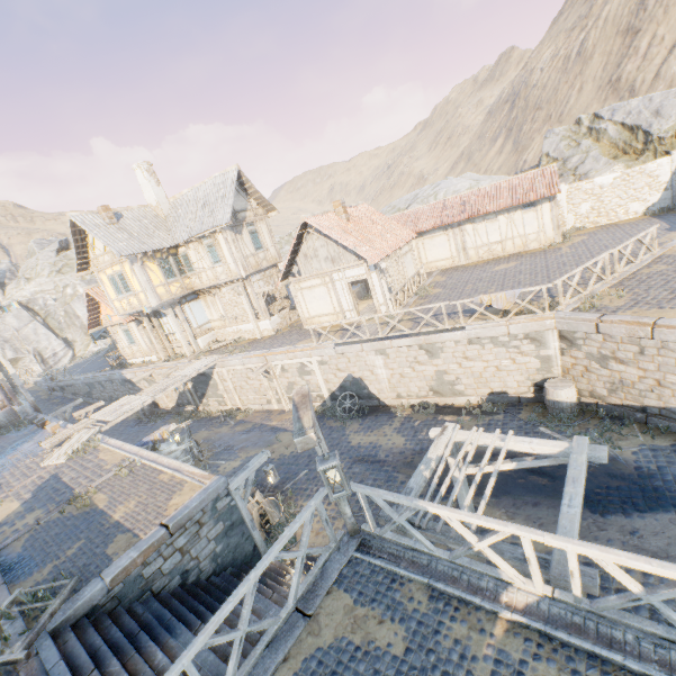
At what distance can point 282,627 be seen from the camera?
5.28 meters

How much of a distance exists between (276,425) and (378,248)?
10.7m

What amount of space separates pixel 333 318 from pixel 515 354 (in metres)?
10.2

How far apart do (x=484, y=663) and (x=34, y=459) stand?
18.4 metres

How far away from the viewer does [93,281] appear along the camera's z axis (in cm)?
5350

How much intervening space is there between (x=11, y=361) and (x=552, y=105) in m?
84.3

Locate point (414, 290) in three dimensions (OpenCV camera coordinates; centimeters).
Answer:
(451, -278, 2110)

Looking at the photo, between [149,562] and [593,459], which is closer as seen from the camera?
[593,459]

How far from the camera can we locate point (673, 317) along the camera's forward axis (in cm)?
989

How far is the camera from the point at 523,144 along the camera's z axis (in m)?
55.0

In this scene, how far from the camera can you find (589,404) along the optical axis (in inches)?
484

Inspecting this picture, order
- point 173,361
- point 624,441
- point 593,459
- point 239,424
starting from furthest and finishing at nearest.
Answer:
point 173,361 > point 239,424 > point 624,441 > point 593,459

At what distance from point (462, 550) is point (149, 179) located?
87.2 ft

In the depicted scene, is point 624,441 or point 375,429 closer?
point 624,441

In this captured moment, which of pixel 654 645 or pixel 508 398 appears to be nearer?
pixel 654 645

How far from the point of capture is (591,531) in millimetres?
8410

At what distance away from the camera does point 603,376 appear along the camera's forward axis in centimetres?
1158

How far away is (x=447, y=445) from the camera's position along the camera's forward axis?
27.8 feet

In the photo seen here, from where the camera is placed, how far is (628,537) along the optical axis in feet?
26.3

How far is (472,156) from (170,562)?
82.9 metres

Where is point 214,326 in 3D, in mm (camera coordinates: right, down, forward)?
(-8672, -789, 25532)

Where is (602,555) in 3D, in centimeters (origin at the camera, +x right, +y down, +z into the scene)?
(282, 231, 373)

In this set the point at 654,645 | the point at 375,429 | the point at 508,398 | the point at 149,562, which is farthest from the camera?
the point at 375,429
